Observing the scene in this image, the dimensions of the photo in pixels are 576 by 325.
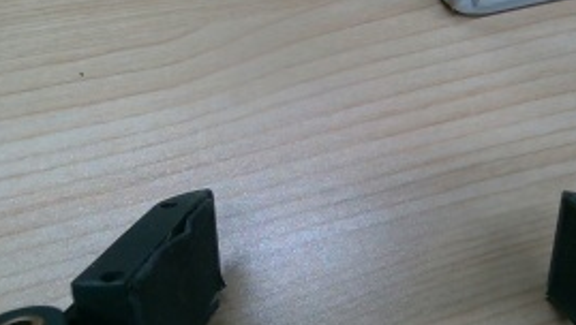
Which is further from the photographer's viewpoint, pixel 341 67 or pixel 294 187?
pixel 341 67

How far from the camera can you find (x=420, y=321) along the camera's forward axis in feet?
0.32

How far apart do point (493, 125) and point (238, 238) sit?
0.07m

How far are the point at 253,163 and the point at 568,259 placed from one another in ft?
0.25

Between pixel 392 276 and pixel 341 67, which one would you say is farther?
pixel 341 67

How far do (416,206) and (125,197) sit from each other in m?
0.07

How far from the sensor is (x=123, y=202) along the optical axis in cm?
12.0

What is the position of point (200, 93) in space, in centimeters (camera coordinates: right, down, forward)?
(-2.4, -2.0, 13.7)

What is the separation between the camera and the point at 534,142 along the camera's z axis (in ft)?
0.39

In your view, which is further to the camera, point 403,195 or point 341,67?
point 341,67

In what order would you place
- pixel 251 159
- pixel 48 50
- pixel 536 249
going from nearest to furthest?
pixel 536 249, pixel 251 159, pixel 48 50

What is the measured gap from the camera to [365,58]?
0.456 feet

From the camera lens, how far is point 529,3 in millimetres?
144

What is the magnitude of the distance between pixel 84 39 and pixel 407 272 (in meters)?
0.12

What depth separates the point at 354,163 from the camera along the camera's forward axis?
0.393ft

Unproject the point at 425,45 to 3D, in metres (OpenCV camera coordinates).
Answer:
(0.042, -0.035, 0.140)

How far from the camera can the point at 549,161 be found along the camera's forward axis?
0.12 metres

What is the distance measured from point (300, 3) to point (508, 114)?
2.93 inches

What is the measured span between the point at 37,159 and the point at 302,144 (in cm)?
7.0

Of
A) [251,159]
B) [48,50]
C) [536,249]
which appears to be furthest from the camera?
[48,50]

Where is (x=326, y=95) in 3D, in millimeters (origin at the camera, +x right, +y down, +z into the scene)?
(11, -19, 133)

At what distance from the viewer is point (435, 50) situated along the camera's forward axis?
13.8cm

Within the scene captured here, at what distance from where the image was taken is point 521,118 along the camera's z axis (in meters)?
0.12
